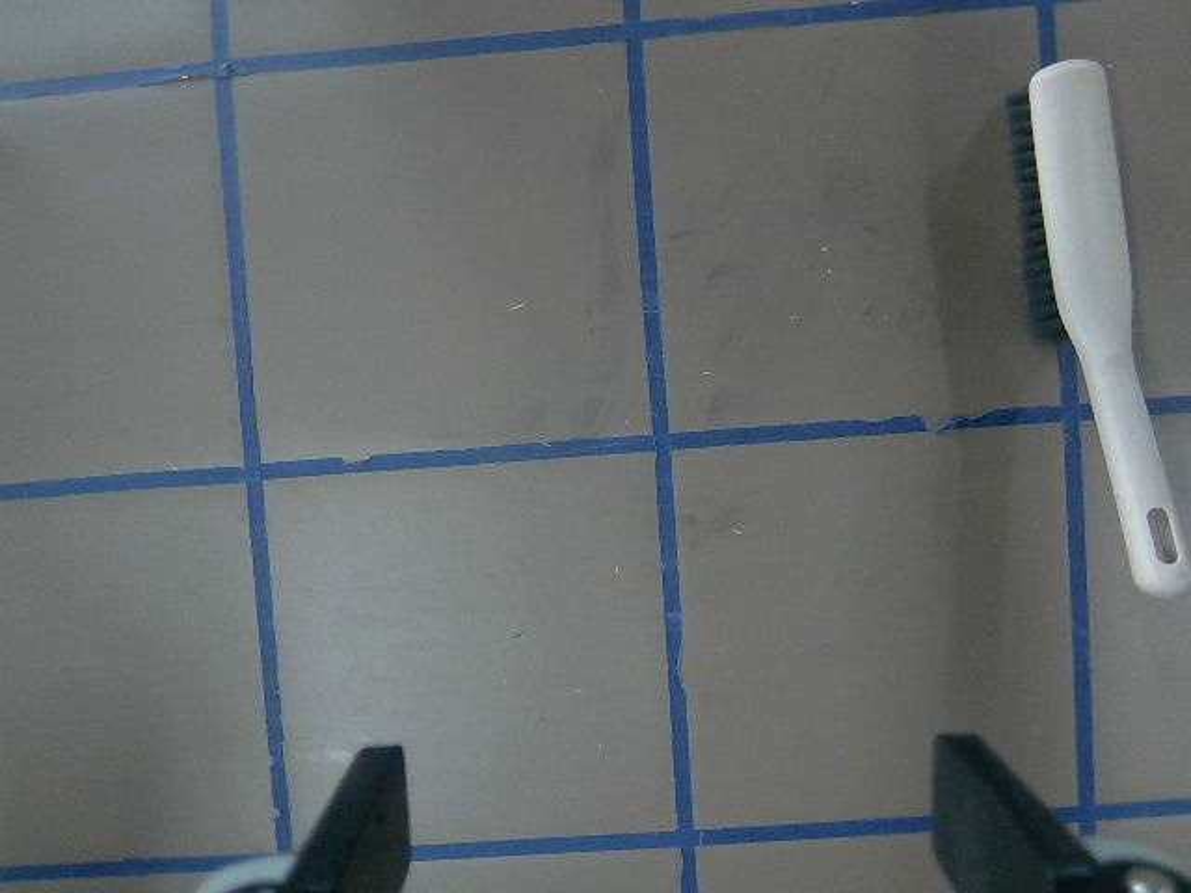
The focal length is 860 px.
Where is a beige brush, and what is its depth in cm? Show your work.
Position in the image: (1091, 281)
Opposite edges: (1046, 68), (1134, 579)
Size in pixels = sqrt((1134 - 1046)^2 + (579 - 68)^2) = 519 px
Real size: about 26.7 cm
Distance from the camera = focal length * real size / size in pixels = 860 * 26.7 / 519 = 44.2 cm
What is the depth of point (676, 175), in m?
0.50
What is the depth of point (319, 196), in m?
0.51
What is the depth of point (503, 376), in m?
0.51
